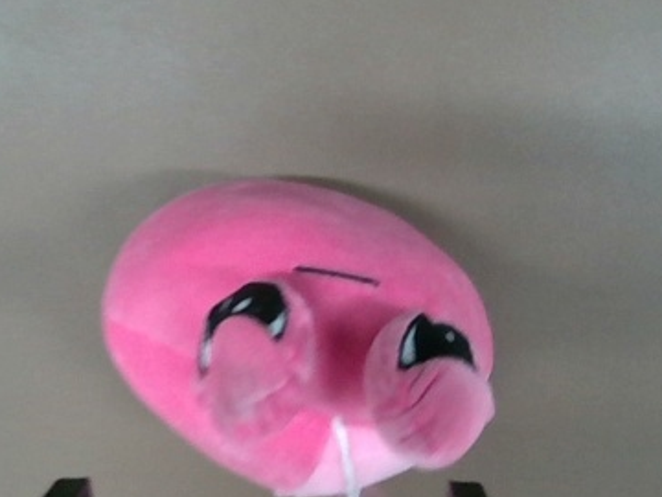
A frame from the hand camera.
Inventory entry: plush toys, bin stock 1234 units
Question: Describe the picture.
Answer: A pink plush toy with bulging black-and-white eyes lies on a plain greyish-brown surface, with dark gripper tips just visible at the bottom edge.

Question: Roughly how far is the pink toy seen at 293,337 from the point at 659,203 in the actual scene (cm)? Format: JSON
Answer: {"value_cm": 27.6}

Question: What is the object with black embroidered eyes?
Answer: A plush toy

Question: Say whether the point at 569,472 sits closer to the lens than the pink toy seen at 293,337 does. Format: JSON
Answer: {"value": false}

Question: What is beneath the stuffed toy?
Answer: A plain greyish-brown surface

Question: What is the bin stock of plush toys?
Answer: 1234 units

